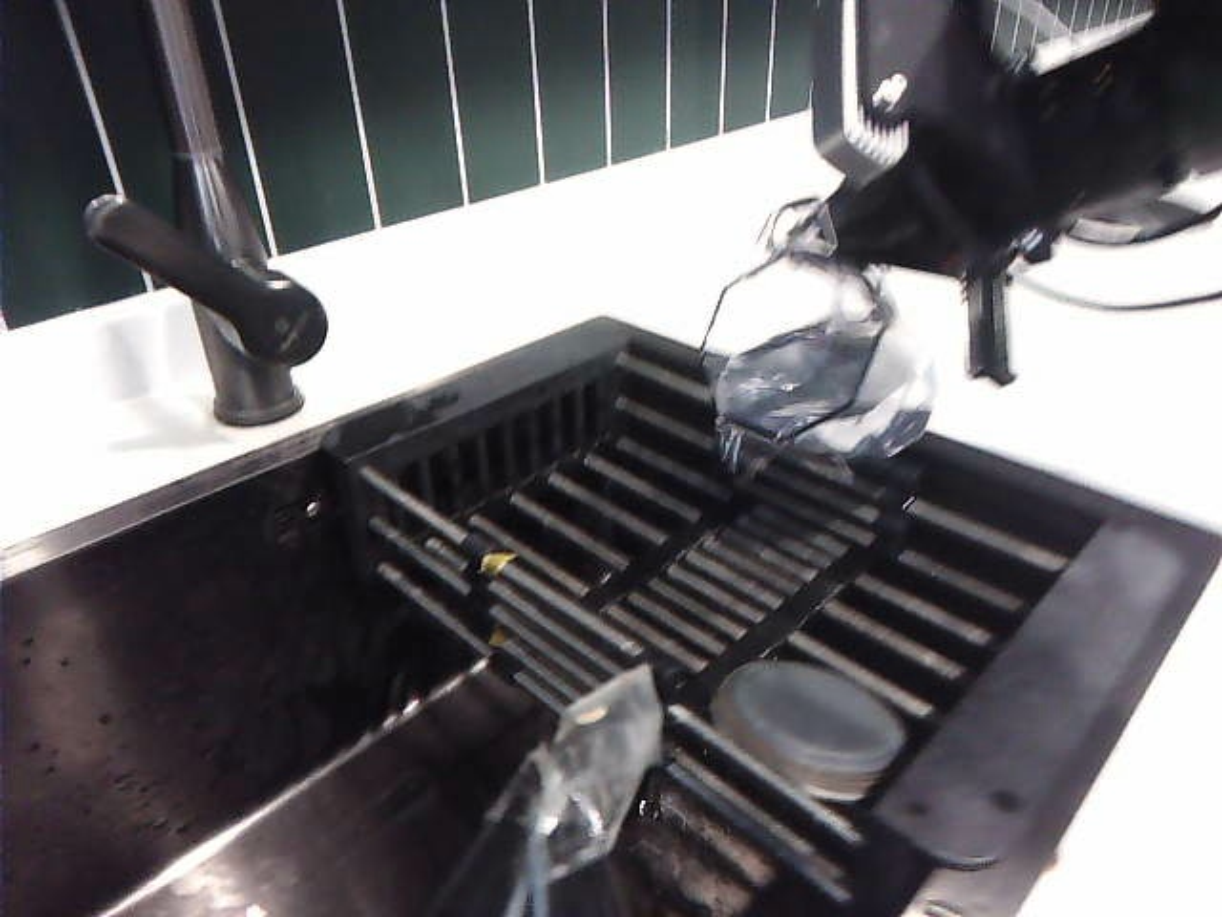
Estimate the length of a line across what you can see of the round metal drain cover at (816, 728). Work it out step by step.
True size ≈ 7.3 cm
Endpoints: (735, 670), (880, 773)
Apparent size = sqrt((880 - 735)^2 + (773 - 670)^2) = 178 px
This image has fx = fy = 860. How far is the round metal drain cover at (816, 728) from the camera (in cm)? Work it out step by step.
Distance from the camera = focal length * true size / apparent size = 860 * 7.3 / 178 = 35.3 cm
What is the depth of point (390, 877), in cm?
46.9
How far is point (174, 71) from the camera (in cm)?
40.0
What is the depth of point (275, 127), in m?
0.53
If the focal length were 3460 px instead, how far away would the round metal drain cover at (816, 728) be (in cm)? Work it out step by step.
Distance from the camera = focal length * true size / apparent size = 3460 * 7.3 / 178 = 141.9 cm
